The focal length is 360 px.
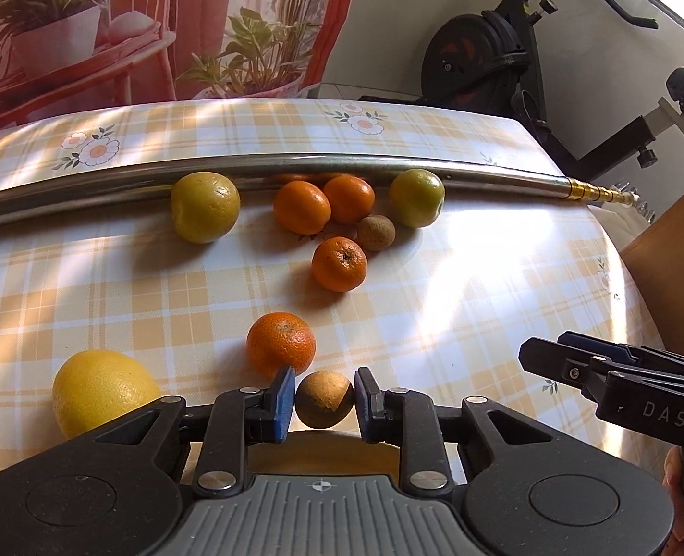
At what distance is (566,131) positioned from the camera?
963 mm

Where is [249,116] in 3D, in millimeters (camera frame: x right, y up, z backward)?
(-91, 162, -325)

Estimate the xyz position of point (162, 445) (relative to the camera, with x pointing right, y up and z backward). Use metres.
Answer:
(-0.040, -0.038, -0.067)

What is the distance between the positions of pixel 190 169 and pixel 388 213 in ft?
0.523

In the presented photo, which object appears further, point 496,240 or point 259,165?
point 496,240

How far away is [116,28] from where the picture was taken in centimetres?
36.8

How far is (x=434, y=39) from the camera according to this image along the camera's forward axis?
111.6 centimetres

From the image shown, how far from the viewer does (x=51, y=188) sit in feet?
0.623

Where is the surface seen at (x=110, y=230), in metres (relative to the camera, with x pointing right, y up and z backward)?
(-0.163, 0.035, -0.215)

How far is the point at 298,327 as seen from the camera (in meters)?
0.191

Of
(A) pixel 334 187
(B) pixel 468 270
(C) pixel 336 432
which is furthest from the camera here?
(B) pixel 468 270

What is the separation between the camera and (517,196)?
373mm

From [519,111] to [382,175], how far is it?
2.075ft

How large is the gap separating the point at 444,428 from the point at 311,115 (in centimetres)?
34.2

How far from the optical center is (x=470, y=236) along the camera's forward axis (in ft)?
1.019

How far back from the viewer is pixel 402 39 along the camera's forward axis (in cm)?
117.3

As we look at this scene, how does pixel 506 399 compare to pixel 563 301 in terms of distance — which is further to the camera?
pixel 563 301

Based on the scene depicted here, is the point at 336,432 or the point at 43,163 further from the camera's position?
the point at 43,163

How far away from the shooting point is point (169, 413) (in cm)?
8.3

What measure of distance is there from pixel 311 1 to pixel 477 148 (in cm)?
57.6

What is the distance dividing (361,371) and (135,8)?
0.611 metres

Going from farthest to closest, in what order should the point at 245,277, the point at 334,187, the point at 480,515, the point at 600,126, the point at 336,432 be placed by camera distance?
1. the point at 600,126
2. the point at 334,187
3. the point at 245,277
4. the point at 336,432
5. the point at 480,515

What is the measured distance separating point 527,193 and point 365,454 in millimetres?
348
